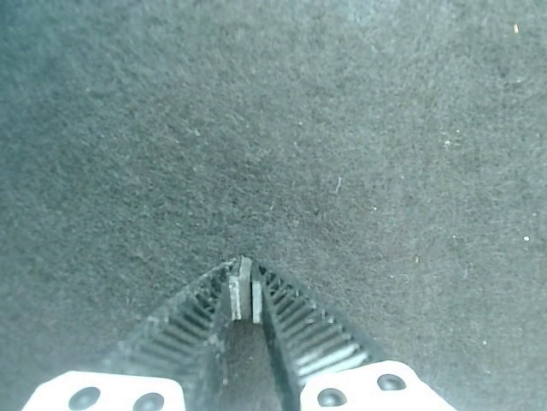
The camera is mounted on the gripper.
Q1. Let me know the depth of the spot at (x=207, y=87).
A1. 12.8 cm.

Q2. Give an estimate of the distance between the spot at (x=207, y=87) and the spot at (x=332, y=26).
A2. 4.5 cm.

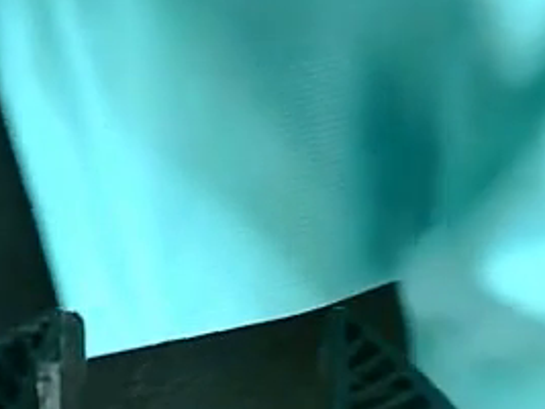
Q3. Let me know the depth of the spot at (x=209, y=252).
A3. 18.3 cm.

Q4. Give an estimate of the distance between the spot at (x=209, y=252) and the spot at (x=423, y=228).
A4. 4.0 cm.

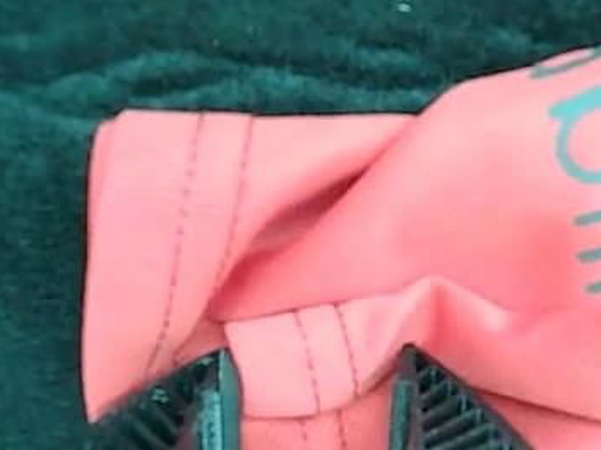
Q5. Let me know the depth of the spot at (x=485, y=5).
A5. 12.4 cm.

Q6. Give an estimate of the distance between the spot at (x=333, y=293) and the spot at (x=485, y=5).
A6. 5.3 cm.

